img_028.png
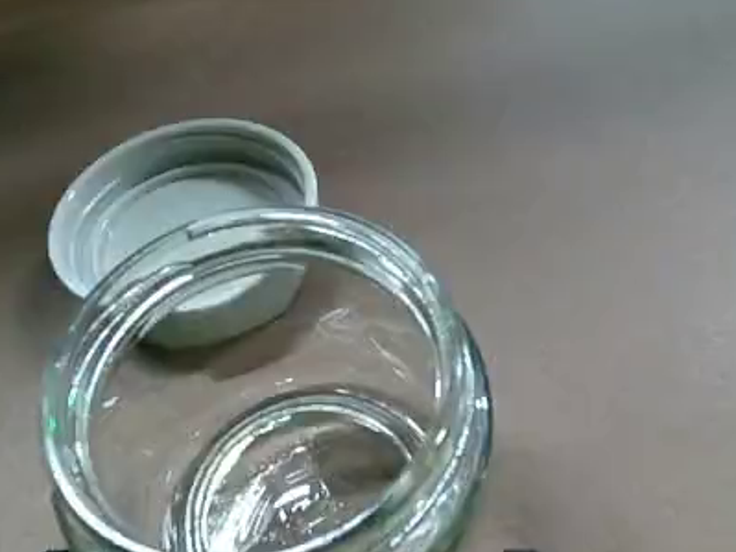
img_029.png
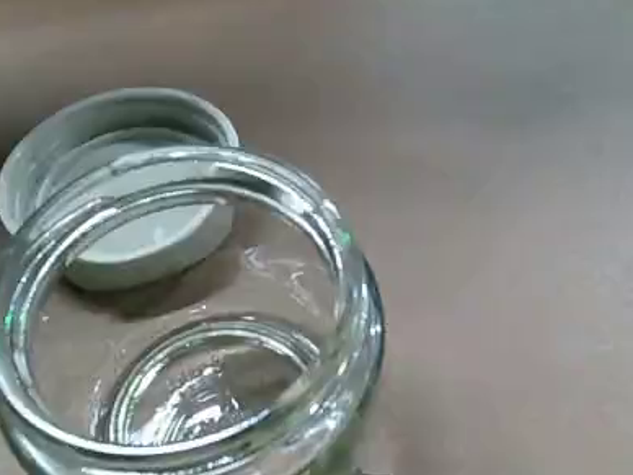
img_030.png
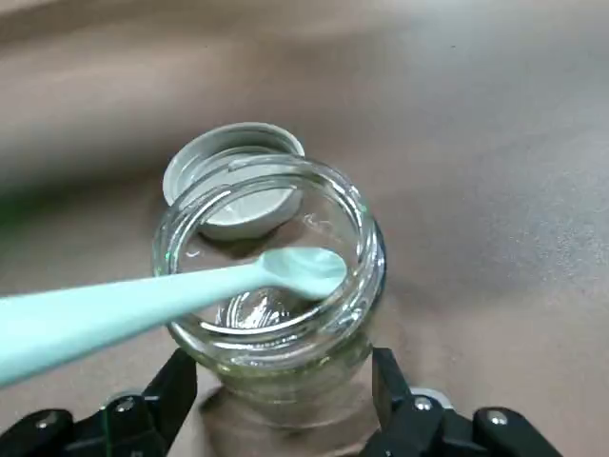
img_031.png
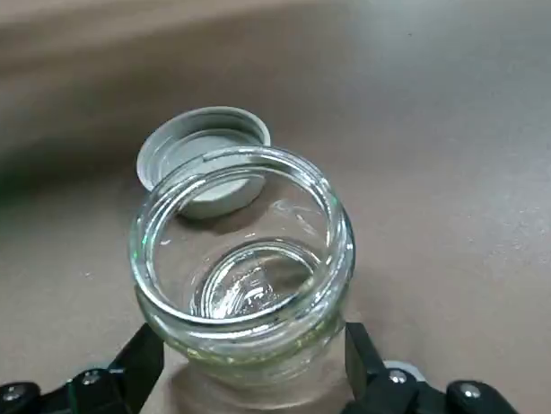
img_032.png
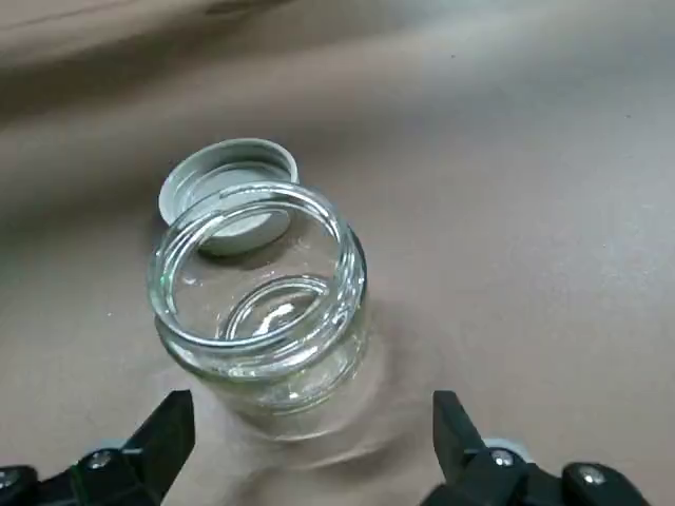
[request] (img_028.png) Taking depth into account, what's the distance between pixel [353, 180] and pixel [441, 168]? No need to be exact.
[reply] About 3 centimeters
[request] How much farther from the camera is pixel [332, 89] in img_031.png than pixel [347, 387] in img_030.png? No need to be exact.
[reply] 11 centimeters
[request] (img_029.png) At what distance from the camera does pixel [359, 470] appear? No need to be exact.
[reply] About 17 centimeters
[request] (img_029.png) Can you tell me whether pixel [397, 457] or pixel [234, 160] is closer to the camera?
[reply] Pixel [234, 160]
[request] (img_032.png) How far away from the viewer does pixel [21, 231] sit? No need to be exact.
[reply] About 28 centimeters
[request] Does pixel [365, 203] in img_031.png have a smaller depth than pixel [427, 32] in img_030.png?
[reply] Yes
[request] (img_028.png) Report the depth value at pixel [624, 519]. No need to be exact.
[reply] About 17 centimeters
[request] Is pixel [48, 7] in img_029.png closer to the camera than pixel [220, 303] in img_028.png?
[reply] No
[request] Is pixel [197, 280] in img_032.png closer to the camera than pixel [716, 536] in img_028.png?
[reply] No
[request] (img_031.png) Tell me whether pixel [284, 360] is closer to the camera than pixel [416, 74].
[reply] Yes
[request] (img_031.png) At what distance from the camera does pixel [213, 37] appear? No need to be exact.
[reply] About 35 centimeters
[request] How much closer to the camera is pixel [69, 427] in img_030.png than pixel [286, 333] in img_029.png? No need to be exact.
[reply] 9 centimeters
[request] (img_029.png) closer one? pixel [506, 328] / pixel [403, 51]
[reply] Pixel [506, 328]
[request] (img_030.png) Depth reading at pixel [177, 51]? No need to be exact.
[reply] About 36 centimeters
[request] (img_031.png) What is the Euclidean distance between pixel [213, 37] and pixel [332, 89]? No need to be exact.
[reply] About 15 centimeters
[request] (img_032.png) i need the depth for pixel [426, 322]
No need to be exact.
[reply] About 20 centimeters
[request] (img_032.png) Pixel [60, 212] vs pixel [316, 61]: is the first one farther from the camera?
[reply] No
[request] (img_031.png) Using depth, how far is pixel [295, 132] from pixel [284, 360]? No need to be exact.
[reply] About 17 centimeters
